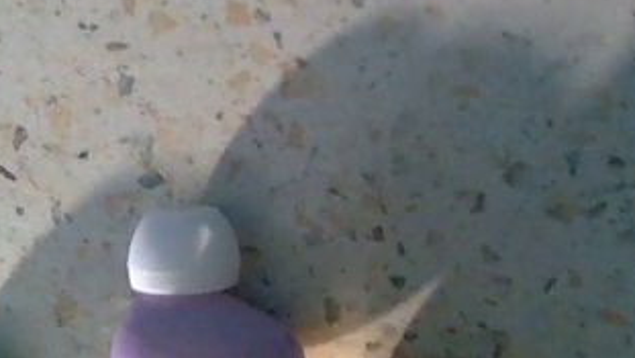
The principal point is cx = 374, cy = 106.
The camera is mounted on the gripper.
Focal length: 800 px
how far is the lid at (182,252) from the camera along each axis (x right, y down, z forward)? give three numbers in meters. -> -0.022, 0.016, 0.090
